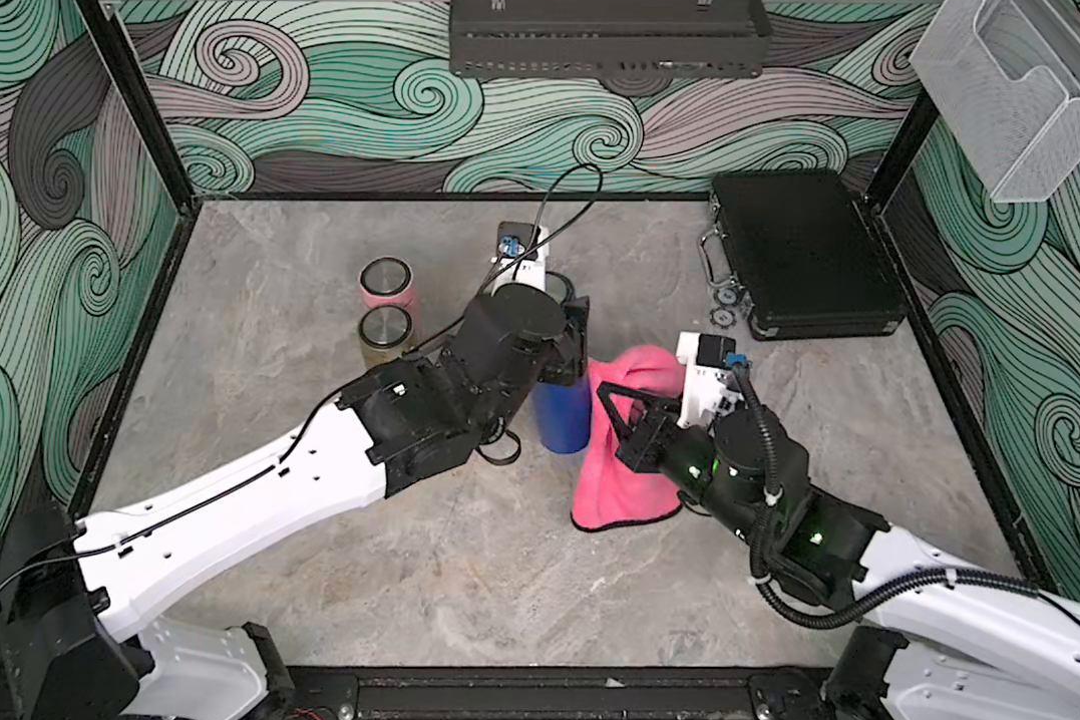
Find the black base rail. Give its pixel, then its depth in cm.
(326, 709), 74.5 cm
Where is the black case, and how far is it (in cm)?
(800, 280), 107.0 cm
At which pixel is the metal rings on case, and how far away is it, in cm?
(720, 264), 114.8 cm
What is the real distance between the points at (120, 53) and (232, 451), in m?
0.585
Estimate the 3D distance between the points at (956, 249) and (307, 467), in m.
1.020
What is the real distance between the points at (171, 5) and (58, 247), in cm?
36.4
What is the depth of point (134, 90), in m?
1.086
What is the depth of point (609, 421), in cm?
74.3
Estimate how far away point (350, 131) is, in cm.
120.5
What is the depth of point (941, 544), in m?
0.864
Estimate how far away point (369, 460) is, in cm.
47.7
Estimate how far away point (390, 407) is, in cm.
50.8
